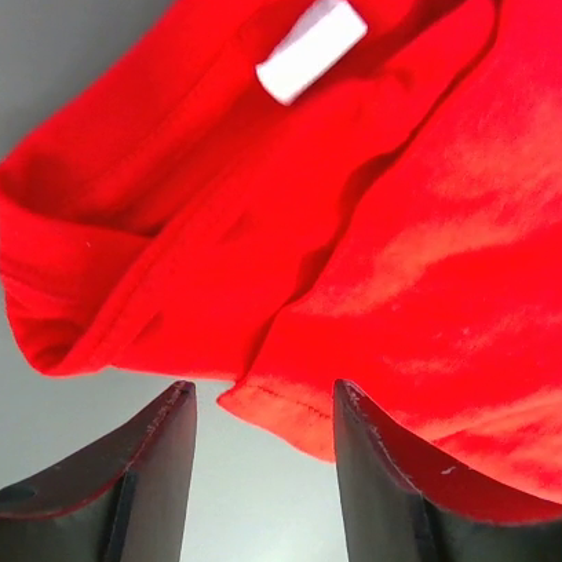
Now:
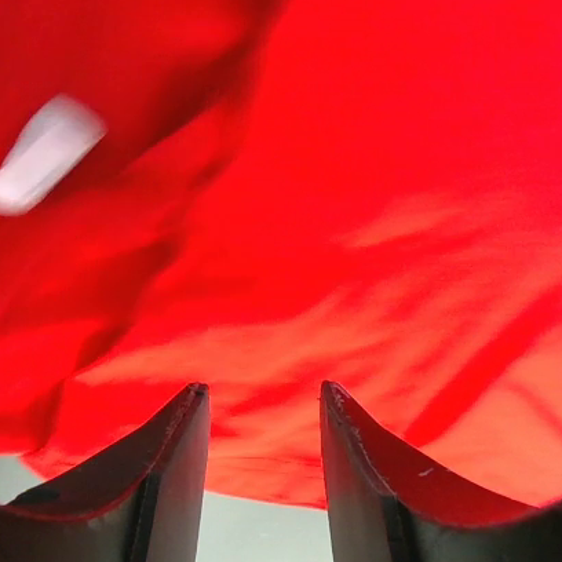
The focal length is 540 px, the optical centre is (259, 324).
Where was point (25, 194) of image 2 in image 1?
[295, 78]
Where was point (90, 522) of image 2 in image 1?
on the gripper
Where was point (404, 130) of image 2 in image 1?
out of view
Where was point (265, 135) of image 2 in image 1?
[522, 32]
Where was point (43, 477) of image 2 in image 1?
[231, 416]
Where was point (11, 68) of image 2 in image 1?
out of view
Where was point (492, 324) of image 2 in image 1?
out of view
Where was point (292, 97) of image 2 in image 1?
out of view
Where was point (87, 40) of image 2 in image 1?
out of view
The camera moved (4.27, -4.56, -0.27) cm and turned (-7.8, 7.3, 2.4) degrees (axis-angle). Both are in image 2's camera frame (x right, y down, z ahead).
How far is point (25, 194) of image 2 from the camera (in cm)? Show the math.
In image 1: (295, 78)
Lens distortion: small
With the camera's turn undone = (295, 78) rotated by (7.8, -7.3, -2.4) degrees = (213, -18)
Shift in y = -18 - 194 = -212 px
Pixels from centre = -18 - 324 = -342 px
Depth = (focal length * move down - pixels from centre * move ahead) / shift = (540 * (-4.56) - (-342) * (-0.27)) / (-212) = (-2462.4 - 92.34) / (-212) = -2554.74 / (-212) = 12.1 cm
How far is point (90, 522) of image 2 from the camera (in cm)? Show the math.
In image 1: it moves with the camera, so can't triangulate
Depth by eye ≈ 5.2 cm
